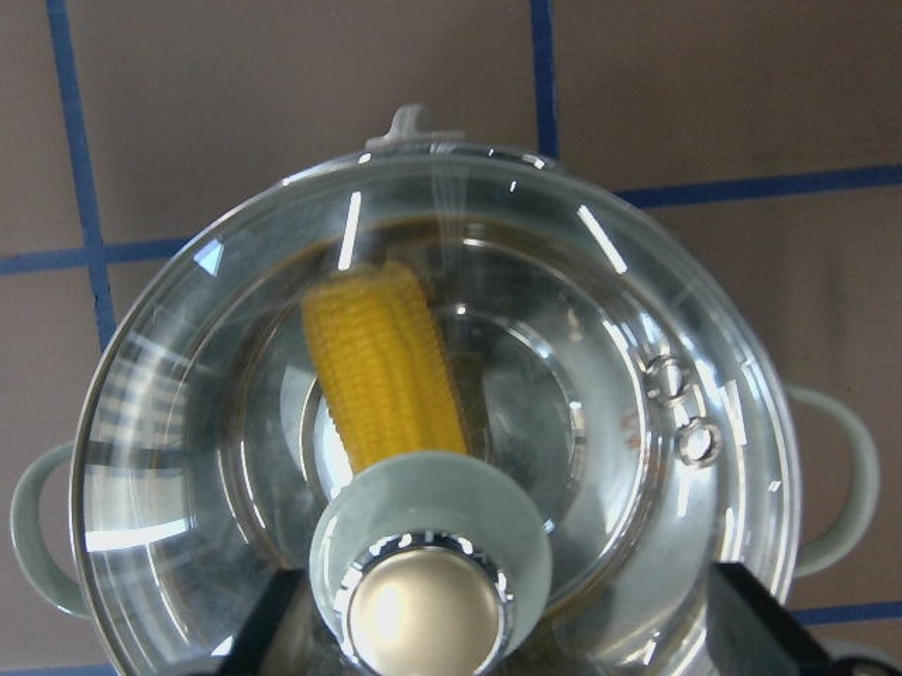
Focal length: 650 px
Question: what sideways move puts the gripper in line with the corn? No need to be exact.
Answer: 4 cm to the left.

Question: How far is the pot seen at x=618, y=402 from the end of the gripper fingers? No need to be exact.
Answer: Approx. 13 cm.

Question: which way in the cam pic up or down so the jaws face the corn
Answer: Up.

Question: How far must you still advance to be level with the corn? No need to be exact.
Answer: Approx. 9 cm.

